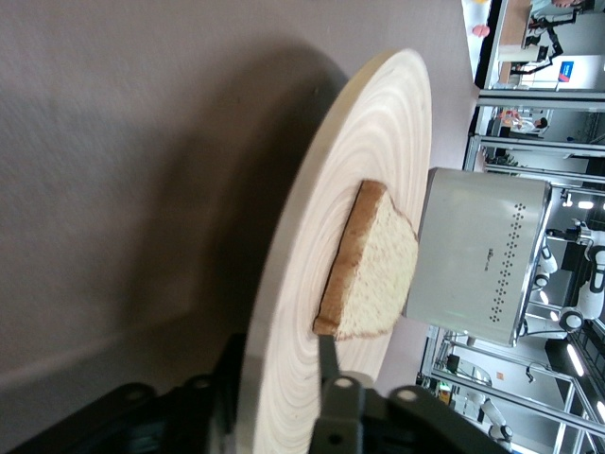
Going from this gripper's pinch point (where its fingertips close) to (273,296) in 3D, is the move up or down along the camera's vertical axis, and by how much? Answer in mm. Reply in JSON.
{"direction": "up", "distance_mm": 41}

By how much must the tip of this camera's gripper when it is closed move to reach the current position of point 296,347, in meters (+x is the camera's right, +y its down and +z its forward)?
(0.005, 0.002, 0.038)

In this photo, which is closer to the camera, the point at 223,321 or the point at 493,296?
the point at 223,321

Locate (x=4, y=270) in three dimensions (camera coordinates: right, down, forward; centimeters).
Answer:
(-7.5, 1.0, 9.1)

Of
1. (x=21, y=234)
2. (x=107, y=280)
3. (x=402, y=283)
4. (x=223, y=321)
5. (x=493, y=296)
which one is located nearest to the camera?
(x=21, y=234)

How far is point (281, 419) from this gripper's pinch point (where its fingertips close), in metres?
0.04

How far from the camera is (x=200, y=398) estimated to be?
0.11m

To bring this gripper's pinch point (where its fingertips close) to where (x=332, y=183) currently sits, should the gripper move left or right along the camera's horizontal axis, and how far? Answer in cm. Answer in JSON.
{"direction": "right", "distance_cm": 2.4}

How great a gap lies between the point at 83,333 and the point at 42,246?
0.03 metres

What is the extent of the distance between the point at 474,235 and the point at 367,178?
13.47 inches

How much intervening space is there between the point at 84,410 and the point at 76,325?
0.02 metres

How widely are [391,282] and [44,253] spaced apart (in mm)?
261

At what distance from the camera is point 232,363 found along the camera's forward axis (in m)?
0.14

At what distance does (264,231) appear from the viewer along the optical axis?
0.20 metres

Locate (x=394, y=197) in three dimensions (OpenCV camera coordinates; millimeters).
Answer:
(72, -27, 296)

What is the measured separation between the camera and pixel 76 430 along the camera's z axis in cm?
9.4

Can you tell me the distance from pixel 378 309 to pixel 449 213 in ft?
0.94

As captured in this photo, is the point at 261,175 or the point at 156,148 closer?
the point at 156,148

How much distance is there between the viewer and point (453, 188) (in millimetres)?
528

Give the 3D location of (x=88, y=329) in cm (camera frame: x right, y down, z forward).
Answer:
(-6.8, 3.1, 11.4)

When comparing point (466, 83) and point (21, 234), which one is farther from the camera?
point (466, 83)

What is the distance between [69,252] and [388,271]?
0.23 meters

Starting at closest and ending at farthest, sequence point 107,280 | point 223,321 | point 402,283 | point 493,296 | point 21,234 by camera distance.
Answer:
1. point 21,234
2. point 107,280
3. point 223,321
4. point 402,283
5. point 493,296

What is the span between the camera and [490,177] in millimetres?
534

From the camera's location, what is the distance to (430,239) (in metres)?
0.54

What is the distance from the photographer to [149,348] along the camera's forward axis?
5.44 inches

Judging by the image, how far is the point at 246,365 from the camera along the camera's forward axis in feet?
0.40
